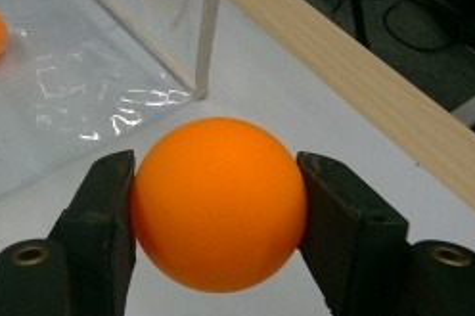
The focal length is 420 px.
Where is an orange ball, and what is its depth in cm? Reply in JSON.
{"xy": [217, 217], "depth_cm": 7.1}
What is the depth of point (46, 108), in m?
0.306
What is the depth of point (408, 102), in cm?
37.9
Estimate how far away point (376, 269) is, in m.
0.065
